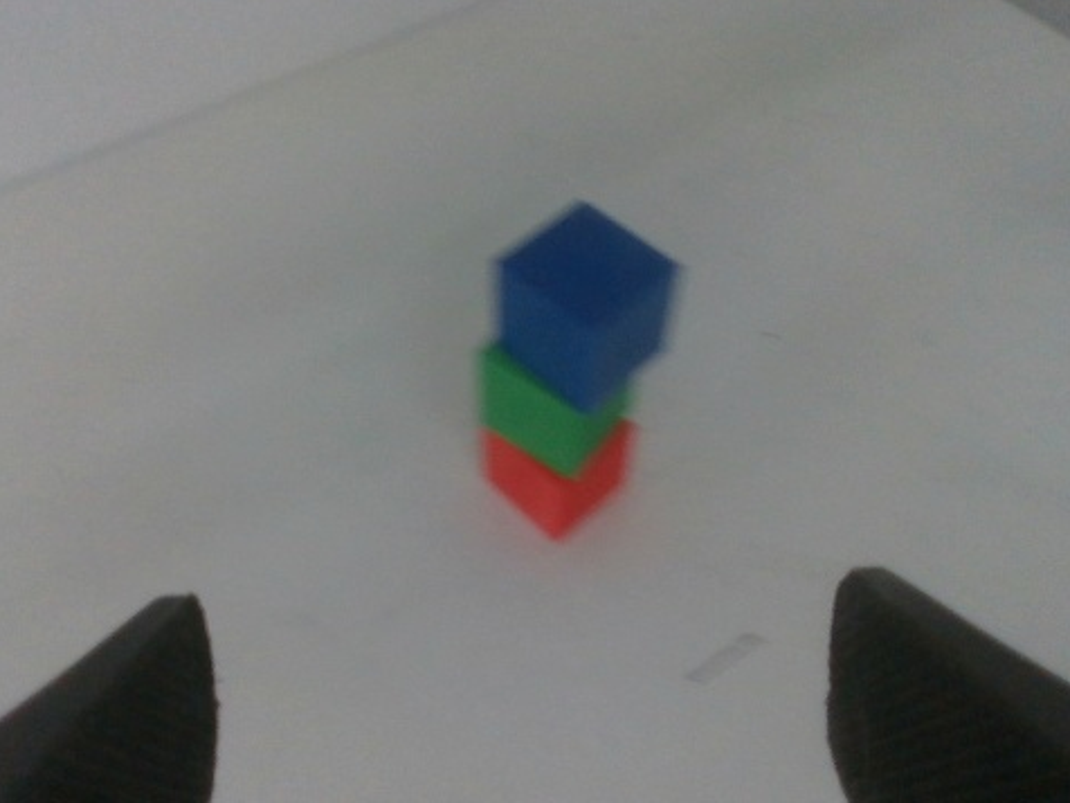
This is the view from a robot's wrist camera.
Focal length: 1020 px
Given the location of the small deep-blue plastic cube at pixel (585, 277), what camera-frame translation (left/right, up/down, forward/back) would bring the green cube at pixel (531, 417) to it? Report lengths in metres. right 0.019 meters; up 0.053 meters; back 0.052 meters
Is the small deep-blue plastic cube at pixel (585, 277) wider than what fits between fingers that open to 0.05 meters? yes
